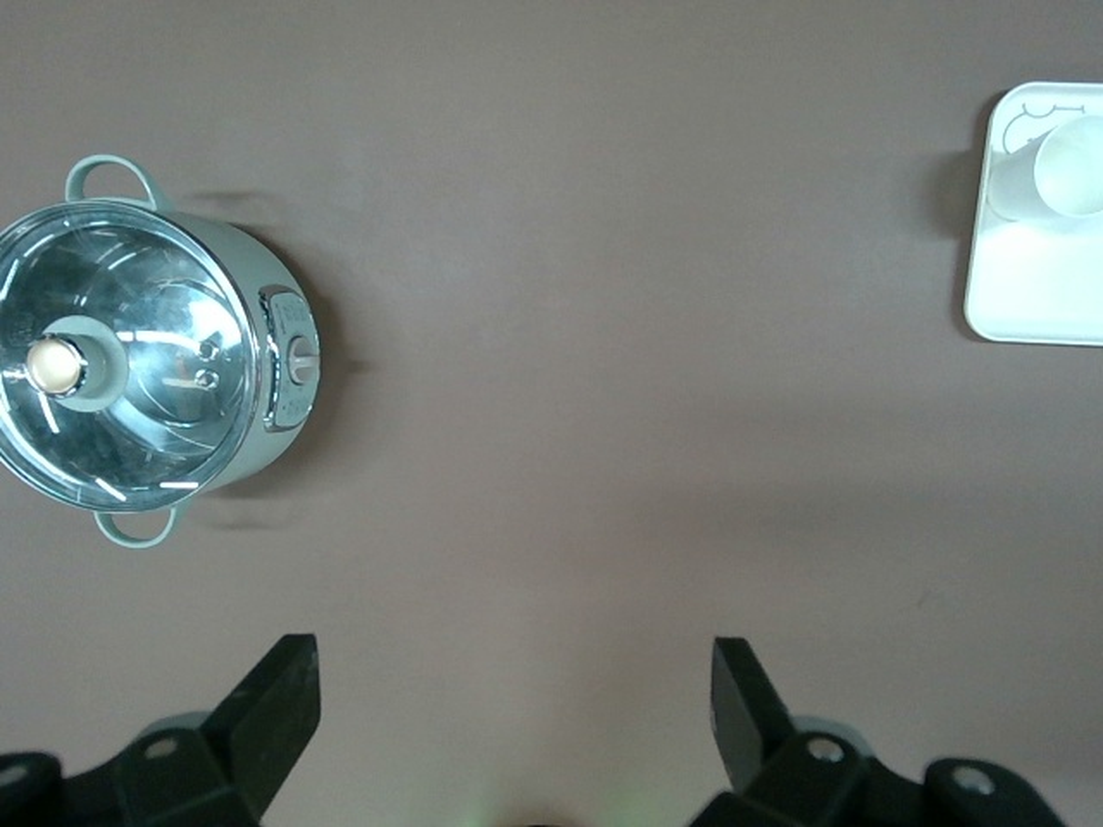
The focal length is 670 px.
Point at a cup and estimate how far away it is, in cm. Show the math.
Position in the image: (1072, 166)
Edge pixels: (1045, 133), (1045, 219)
Span in pixels = 219 - 133 = 86 px
Actual span: about 6.9 cm
Distance = focal length * actual span / span in pixels = 670 * 6.9 / 86 = 53.8 cm
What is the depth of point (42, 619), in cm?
69.1
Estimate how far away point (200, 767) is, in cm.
10.3
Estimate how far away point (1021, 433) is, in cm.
62.2
